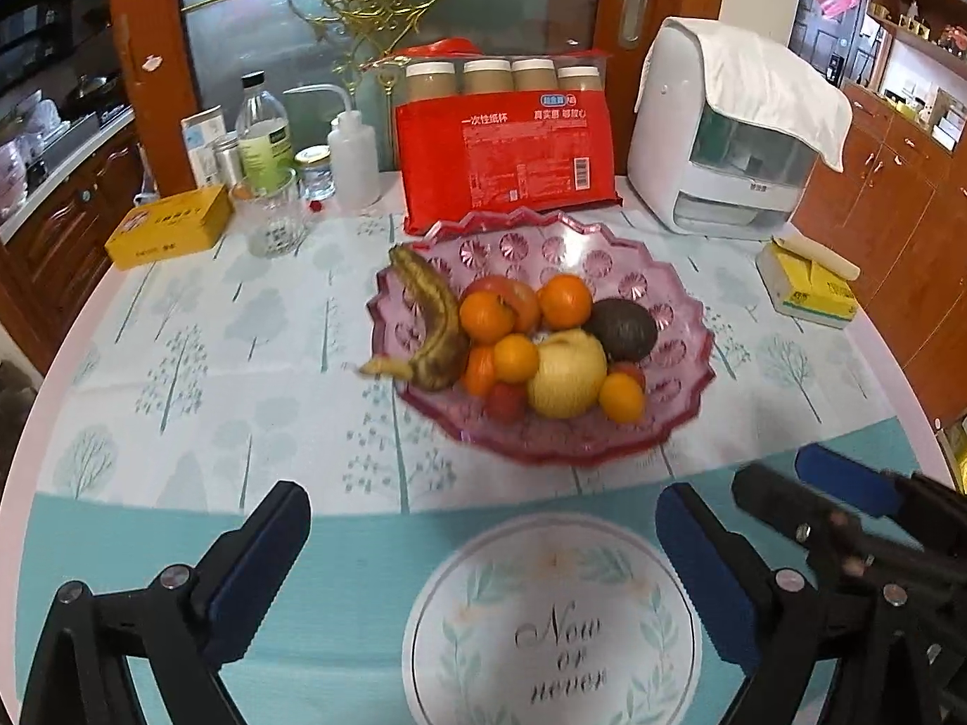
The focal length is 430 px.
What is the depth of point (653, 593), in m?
0.257
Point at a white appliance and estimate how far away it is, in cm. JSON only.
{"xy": [712, 173], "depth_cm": 43.6}
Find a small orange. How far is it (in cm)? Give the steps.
Location: (564, 297)
Edge pixels: (543, 315), (588, 288)
Span in pixels = √((588 − 543)² + (315 − 288)²) = 52 px
Physical span ≈ 4.3 cm
Distance = focal length × physical span ÷ span in pixels = 430 × 4.3 ÷ 52 = 35.6 cm
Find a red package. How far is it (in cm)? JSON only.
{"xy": [489, 151], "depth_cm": 44.0}
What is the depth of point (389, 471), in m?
0.311
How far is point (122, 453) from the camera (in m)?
0.294
